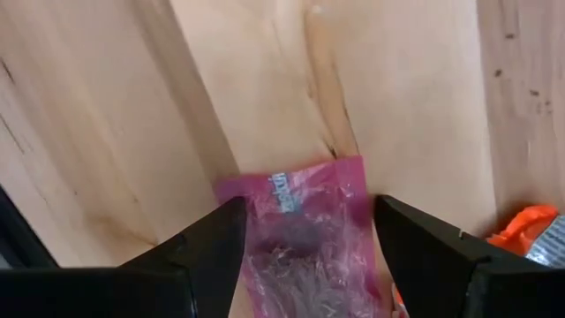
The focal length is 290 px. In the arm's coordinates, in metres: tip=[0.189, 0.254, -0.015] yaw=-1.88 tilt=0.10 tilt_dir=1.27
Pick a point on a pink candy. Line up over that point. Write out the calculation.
Pink candy: pixel (304, 220)
Going straight down, the gripper lands at: (315, 207)
Error right in the image ≈ -0.004 m
Error up in the image ≈ -0.002 m
Image right, in the arm's axes = (cos(yaw), sin(yaw)) = (cos(-1.88), sin(-1.88)) = (-0.304, -0.953)
Image up, in the arm's axes = (-sin(yaw), cos(yaw)) = (0.953, -0.304)
Move = error right × image right + error up × image up = -0.004 × (-0.304, -0.953) + (-0.002) × (0.953, -0.304) = (-0.001, 0.004) m
Target = tip + move = (0.189, 0.254) + (-0.001, 0.004) = (0.188, 0.258) m
Length of the move = √((-0.001)² + 0.004²) = 0.004 m
Lined up to begin with (within 0.02 m)? 0.004 < 0.02, so yes
